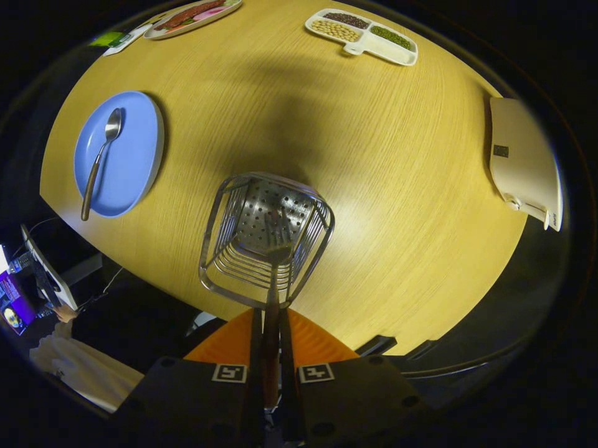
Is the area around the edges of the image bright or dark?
Dark, almost black in places

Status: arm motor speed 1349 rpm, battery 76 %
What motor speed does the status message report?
1349 rpm

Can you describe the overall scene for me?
A gripper with orange fingers reaches over a light wood-grain table, holding a fork above a metal wire basket. A blue plate with a spoon sits to the left, and a divided white dish with small foods in it is near the far edge. Part of a person's arm and a lit screen can be seen off to the lower left.

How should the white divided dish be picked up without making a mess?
Keep it level and lift it slowly so the contents of its compartments don't spill or mix.

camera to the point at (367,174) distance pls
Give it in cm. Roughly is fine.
~21 centimeters

